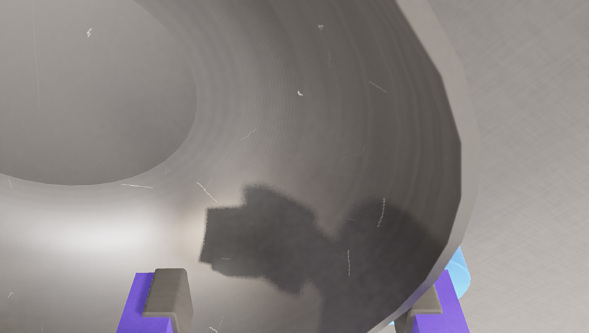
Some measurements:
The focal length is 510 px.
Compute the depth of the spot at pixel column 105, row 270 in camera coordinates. 17.5 cm
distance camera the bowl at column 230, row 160 15.5 cm
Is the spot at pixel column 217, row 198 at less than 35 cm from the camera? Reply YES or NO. YES
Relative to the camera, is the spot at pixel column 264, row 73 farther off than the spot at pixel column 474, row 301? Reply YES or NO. NO
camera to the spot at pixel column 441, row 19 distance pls 13.2 cm
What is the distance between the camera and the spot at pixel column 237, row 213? 16.3 cm
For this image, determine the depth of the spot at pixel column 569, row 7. 13.3 cm
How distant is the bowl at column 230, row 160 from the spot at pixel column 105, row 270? 6.2 cm
